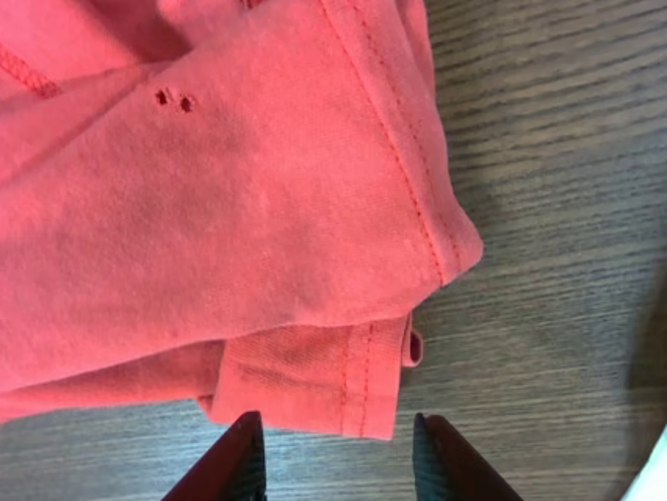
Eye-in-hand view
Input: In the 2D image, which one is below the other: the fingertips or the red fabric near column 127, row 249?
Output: the fingertips
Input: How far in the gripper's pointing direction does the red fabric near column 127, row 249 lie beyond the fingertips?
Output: approx. 47 mm
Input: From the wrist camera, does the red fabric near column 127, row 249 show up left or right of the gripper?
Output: left
